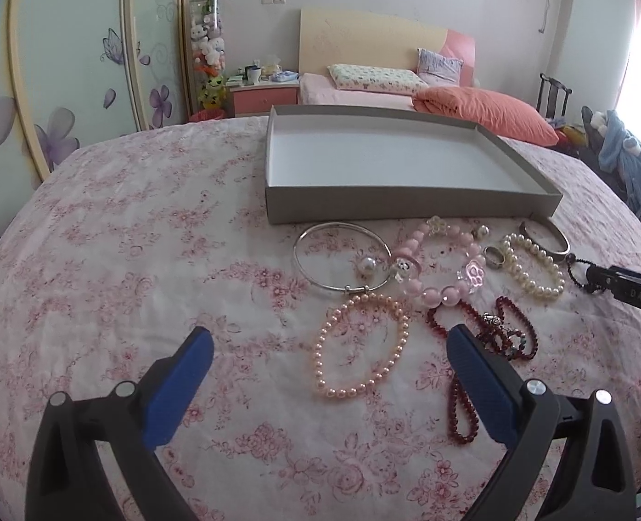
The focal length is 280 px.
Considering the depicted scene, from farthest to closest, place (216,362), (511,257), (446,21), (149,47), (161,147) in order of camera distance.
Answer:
1. (446,21)
2. (149,47)
3. (161,147)
4. (511,257)
5. (216,362)

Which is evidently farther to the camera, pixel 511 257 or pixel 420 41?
pixel 420 41

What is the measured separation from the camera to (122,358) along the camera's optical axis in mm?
134

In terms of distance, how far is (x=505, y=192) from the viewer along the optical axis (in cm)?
21.7

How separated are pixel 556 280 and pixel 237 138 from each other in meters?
0.398

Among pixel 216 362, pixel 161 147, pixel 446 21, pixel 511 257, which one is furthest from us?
pixel 446 21

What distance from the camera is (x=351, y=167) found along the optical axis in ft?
0.931

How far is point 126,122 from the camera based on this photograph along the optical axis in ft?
3.342

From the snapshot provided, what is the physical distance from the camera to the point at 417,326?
0.164m

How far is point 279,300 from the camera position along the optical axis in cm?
17.3

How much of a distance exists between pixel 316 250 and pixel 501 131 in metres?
1.302

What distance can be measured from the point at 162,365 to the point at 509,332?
0.632ft

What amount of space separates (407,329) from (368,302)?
1.18 inches

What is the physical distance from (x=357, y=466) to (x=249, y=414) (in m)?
0.059

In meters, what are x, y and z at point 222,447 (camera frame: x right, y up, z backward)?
(-0.049, -0.092, -0.111)

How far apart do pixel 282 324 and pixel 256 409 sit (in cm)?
5.3

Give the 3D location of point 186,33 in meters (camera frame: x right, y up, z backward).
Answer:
(-0.994, 1.616, -1.367)

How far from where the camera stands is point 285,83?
62.91 inches

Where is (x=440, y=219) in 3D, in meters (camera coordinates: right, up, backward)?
(0.100, 0.034, -0.220)

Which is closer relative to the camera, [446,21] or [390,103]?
[390,103]

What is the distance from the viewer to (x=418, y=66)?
68.25 inches

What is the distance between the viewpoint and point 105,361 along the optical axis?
130mm
